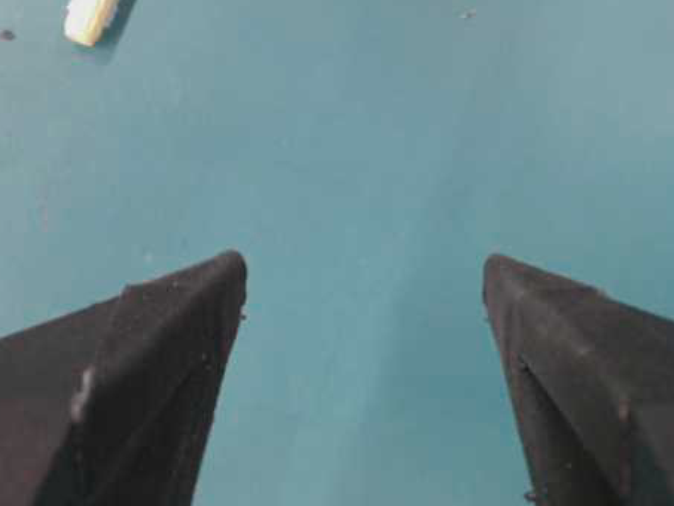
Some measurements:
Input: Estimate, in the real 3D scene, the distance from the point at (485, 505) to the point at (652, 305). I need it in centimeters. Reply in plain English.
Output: In the real scene, the point at (485, 505) and the point at (652, 305) are separated by 6.1cm, point to point.
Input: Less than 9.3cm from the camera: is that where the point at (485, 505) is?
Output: no
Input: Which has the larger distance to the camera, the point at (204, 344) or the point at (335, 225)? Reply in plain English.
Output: Comparing the point at (335, 225) and the point at (204, 344), the more distant object is the point at (335, 225).
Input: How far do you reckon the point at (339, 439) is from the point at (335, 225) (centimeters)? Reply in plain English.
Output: From the point at (339, 439) to the point at (335, 225) it is 4.8cm.
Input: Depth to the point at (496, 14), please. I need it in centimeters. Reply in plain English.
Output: The point at (496, 14) is at a depth of 22.7cm.
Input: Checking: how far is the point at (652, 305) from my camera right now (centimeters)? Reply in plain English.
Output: Measured from the camera, the point at (652, 305) is 22.5cm away.
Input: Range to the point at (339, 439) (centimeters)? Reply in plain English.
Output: The point at (339, 439) appears at a camera distance of 21.6cm.
